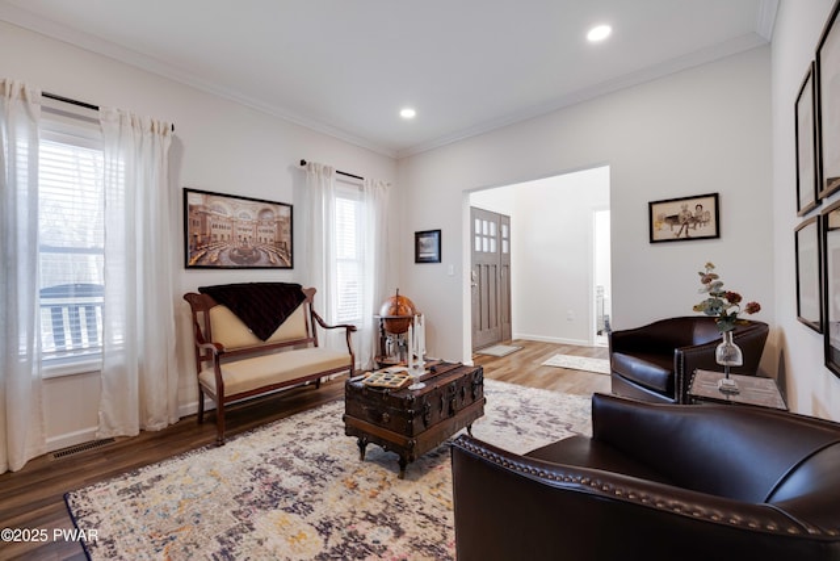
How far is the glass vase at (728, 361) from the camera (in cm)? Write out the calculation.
Edges: (729, 330), (729, 394)
Physical span ~ 31.1 cm
Apparent span = 394 - 330 = 64 px
Focal length ~ 360 px
Depth = focal length * physical span / apparent span = 360 * 31.1 / 64 = 174.9 cm
